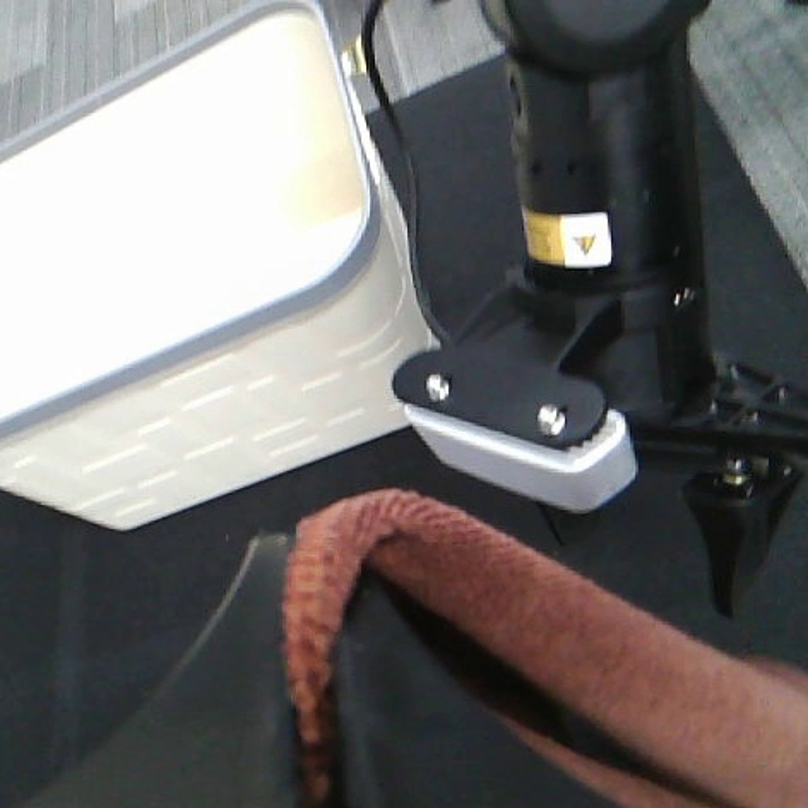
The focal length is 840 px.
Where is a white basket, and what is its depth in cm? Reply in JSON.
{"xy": [184, 394], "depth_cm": 52.9}
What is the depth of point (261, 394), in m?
0.546
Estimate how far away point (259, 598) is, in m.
0.096
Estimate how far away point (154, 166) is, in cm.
68.2
